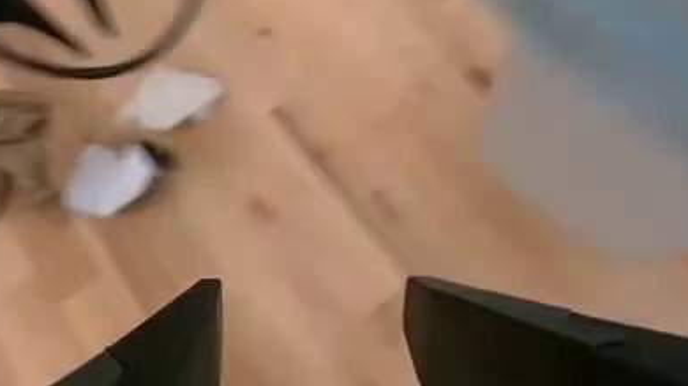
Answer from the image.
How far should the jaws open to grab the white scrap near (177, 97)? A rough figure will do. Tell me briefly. About 7 centimetres.
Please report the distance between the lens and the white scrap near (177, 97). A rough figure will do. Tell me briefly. The white scrap near (177, 97) sits about 44 centimetres away.
